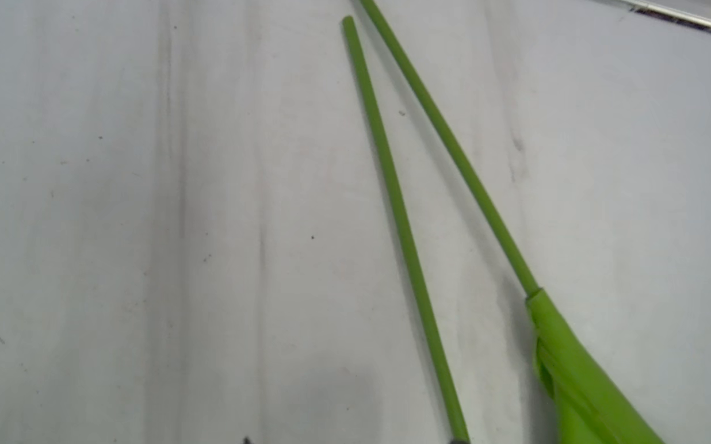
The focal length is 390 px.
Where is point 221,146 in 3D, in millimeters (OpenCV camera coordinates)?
(-56, -29, 162)

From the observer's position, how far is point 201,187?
0.158 metres

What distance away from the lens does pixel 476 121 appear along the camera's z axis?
15.8 cm

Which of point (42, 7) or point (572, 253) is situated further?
point (42, 7)

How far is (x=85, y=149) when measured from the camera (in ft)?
0.541

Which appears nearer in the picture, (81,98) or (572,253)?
(572,253)

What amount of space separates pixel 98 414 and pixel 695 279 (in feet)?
0.734

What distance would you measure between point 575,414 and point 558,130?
9.7 cm

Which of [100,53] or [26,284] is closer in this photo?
[26,284]

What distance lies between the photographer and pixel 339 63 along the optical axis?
167mm

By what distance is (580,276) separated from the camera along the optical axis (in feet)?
0.468

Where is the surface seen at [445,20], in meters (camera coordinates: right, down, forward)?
(0.038, -0.079, 0.168)

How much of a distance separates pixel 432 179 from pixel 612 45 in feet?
0.295

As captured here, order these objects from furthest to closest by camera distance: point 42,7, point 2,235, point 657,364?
point 42,7 → point 2,235 → point 657,364

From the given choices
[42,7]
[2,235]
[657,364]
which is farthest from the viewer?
[42,7]

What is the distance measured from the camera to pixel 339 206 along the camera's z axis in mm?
153

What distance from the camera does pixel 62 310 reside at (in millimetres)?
150

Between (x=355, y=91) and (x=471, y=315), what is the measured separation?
96 mm

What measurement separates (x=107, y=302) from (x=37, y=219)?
0.047m

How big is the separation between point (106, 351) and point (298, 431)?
3.16 inches

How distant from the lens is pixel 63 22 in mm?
180

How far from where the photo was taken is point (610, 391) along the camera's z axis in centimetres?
12.1

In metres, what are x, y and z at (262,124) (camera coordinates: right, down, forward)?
(-0.039, -0.038, 0.163)
